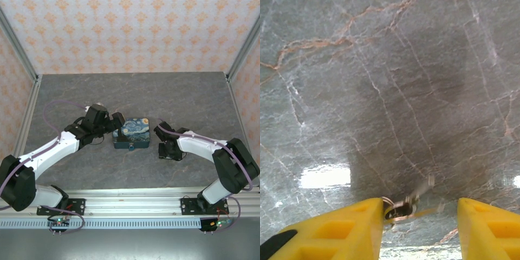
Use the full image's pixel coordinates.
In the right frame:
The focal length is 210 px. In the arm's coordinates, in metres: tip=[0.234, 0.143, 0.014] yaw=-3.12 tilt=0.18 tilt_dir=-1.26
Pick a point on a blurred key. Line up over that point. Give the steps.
Blurred key: at (401, 210)
Spot straight below the gripper: (421, 205)
Offset right in the picture ≈ -0.009 m
Offset up in the picture ≈ -0.003 m
Picture right, in the arm's axes = (cos(yaw), sin(yaw)) = (cos(-3.12), sin(-3.12)) = (-1.000, -0.022)
Picture up, in the arm's axes = (-sin(yaw), cos(yaw)) = (0.022, -1.000)
Move = offset right × picture right + offset up × picture up = -0.009 × (-1.000, -0.022) + (-0.003) × (0.022, -1.000) = (0.009, 0.003) m
New position = tip + move = (0.234, 0.143) + (0.009, 0.003) = (0.243, 0.146) m
Length of the move = √(0.009² + 0.003²) = 0.009 m
Lined up before moving (within 0.02 m)? 0.009 < 0.02, so yes
